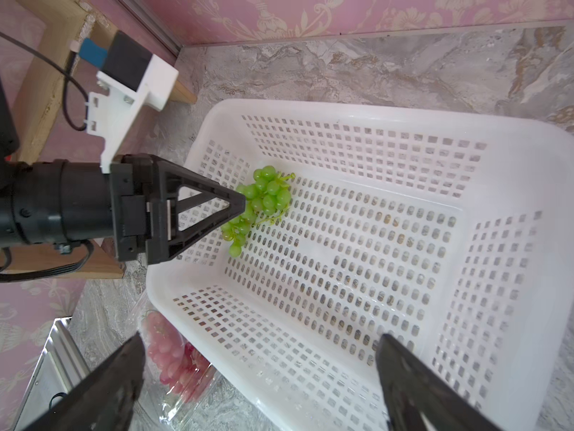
(1) What's the fingertip-to-target distance if the target is the white basket at pixel <427, 243>?
Solution: 245 mm
